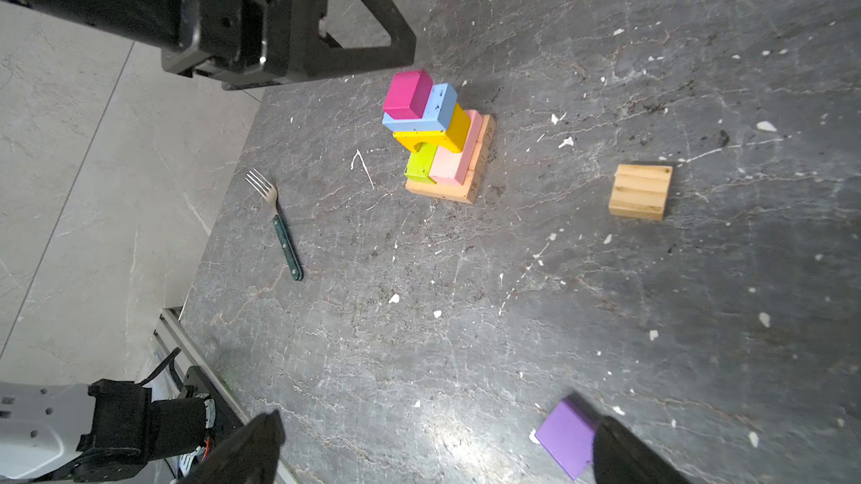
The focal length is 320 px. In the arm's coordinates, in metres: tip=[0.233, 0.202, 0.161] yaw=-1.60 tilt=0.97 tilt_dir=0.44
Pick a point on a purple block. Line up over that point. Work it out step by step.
Purple block: pixel (565, 433)
Spot straight below the gripper: (557, 398)
Offset right in the image ≈ 0.006 m
Offset up in the image ≈ -0.018 m
Image right, in the arm's axes = (cos(yaw), sin(yaw)) = (cos(-1.60), sin(-1.60)) = (-0.029, -1.000)
Image up, in the arm's axes = (-sin(yaw), cos(yaw)) = (1.000, -0.029)
Move = offset right * image right + offset up * image up = 0.006 * (-0.029, -1.000) + (-0.018) * (1.000, -0.029) = (-0.018, -0.005) m
New position = tip + move = (0.233, 0.202) + (-0.018, -0.005) = (0.215, 0.197) m
Distance to move = sqrt((-0.018)^2 + (-0.005)^2) = 0.019 m
Lined up already (within 0.02 m)? 0.019 < 0.02, so yes
